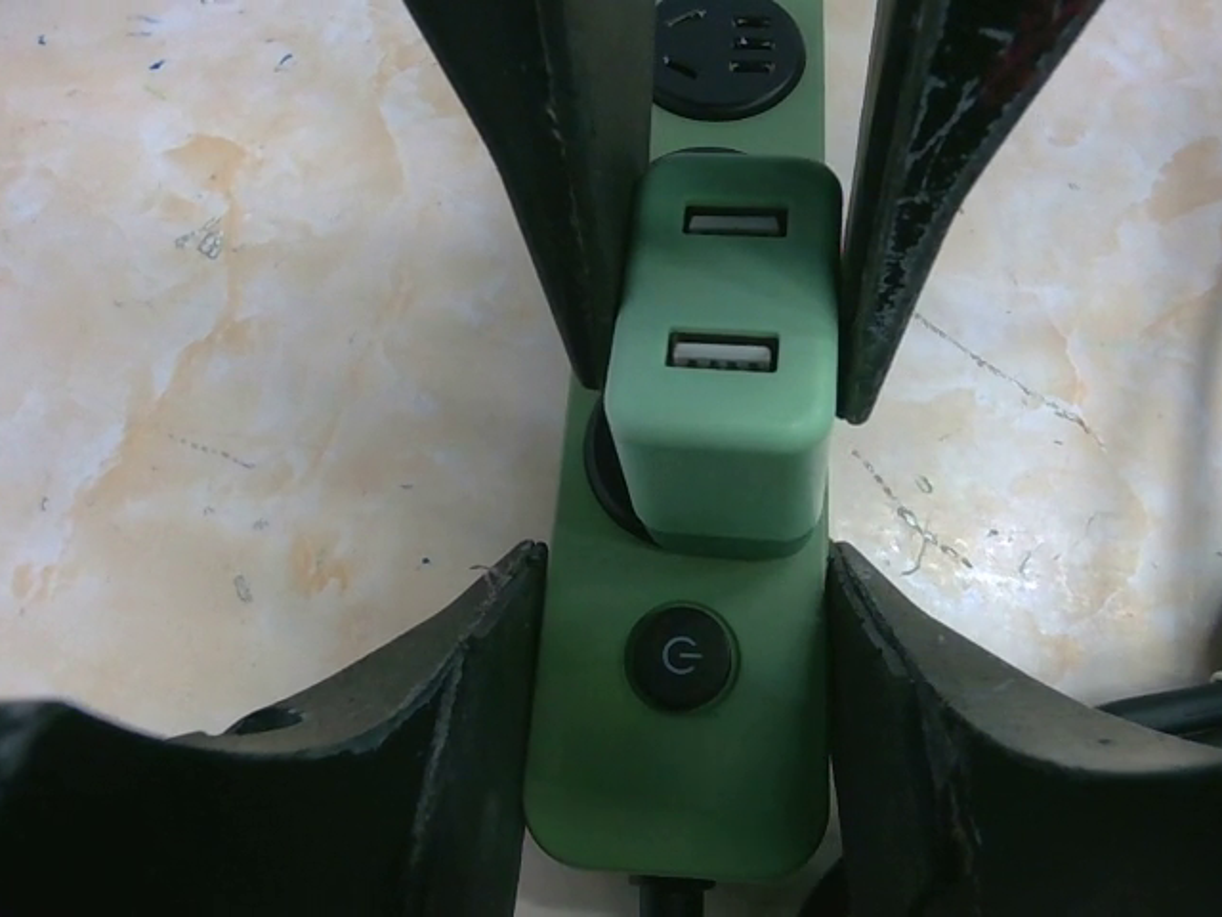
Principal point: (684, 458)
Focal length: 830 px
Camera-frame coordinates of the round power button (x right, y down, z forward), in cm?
(-0.1, 2.9, 12.2)
